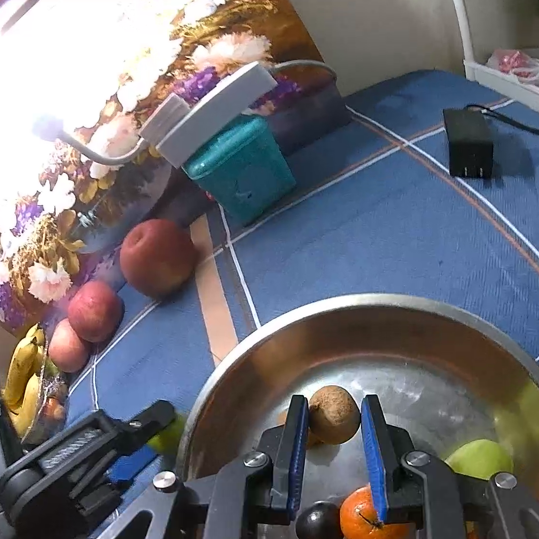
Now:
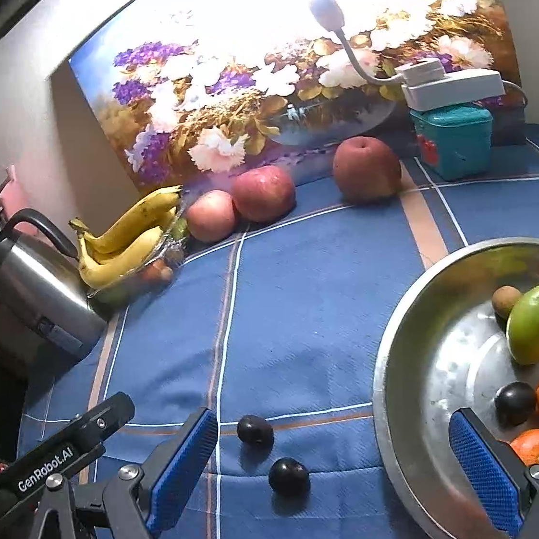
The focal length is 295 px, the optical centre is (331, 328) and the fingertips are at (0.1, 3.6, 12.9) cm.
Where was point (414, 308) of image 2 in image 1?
[199, 433]
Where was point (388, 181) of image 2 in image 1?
[171, 269]
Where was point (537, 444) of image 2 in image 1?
out of view
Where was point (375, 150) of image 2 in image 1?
[146, 242]
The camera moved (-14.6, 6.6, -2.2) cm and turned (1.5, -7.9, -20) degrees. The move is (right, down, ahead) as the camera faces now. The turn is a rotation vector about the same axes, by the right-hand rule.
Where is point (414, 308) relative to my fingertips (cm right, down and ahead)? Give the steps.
In image 1: (199, 433)
Lens distortion: too large to triangulate
Depth ≈ 19.6 cm
Right of the camera ≈ 5.7 cm
Down from the camera ≈ -1.4 cm
From the fingertips = (right, down, depth) - fingertips = (5.7, -1.4, 19.6) - (0.1, 3.6, 12.9) = (5.6, -5.0, 6.7) cm
Between the fingers? no
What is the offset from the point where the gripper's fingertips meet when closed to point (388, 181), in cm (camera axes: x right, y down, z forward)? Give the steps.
In image 1: (171, 269)
Lens distortion: too large to triangulate
Depth ≈ 28.1 cm
Right of the camera ≈ 6.1 cm
Down from the camera ≈ -15.5 cm
From the fingertips = (right, down, depth) - fingertips = (6.1, -15.5, 28.1) - (0.1, 3.6, 12.9) = (6.0, -19.1, 15.2) cm
Between the fingers? no
